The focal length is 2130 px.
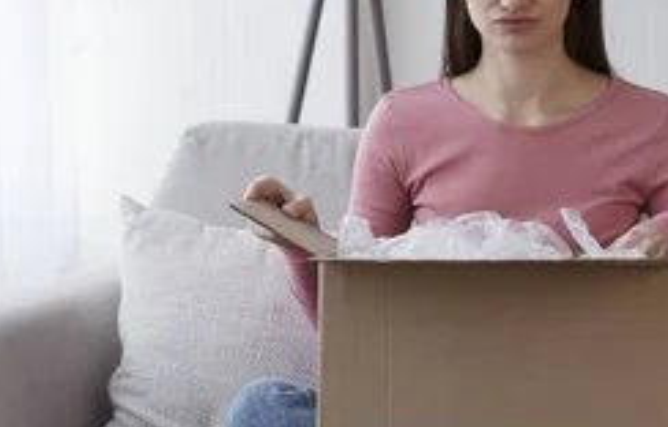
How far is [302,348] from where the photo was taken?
98.6 inches

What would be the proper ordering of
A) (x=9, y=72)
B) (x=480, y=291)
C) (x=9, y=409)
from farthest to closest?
(x=9, y=72) > (x=9, y=409) > (x=480, y=291)

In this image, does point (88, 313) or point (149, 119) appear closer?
point (88, 313)

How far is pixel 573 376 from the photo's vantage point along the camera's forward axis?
1979 mm

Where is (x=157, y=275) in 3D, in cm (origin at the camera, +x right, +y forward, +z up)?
(-21, 257, -7)

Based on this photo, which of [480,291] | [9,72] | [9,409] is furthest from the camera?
[9,72]

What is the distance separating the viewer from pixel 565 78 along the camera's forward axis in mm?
2436

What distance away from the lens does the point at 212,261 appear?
2.57 meters

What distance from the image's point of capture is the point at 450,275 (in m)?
1.97

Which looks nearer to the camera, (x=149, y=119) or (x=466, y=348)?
(x=466, y=348)

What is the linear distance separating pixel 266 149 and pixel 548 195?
1.75 feet

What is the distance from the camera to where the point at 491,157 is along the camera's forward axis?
239 cm

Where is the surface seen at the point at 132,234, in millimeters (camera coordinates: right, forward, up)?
(-248, 2626, -25)

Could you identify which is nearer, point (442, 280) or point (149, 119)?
point (442, 280)

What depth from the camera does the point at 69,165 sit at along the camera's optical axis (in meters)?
3.71

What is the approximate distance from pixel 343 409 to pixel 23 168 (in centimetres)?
161

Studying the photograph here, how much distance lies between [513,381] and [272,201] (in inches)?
14.5

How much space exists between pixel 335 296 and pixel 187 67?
1.81 meters

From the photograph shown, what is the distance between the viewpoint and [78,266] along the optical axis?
373cm

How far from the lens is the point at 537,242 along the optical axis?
2.15 m

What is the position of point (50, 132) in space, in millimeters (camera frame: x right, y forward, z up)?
(-481, 3601, 137)

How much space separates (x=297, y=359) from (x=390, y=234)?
19cm

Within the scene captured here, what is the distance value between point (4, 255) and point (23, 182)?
14 centimetres
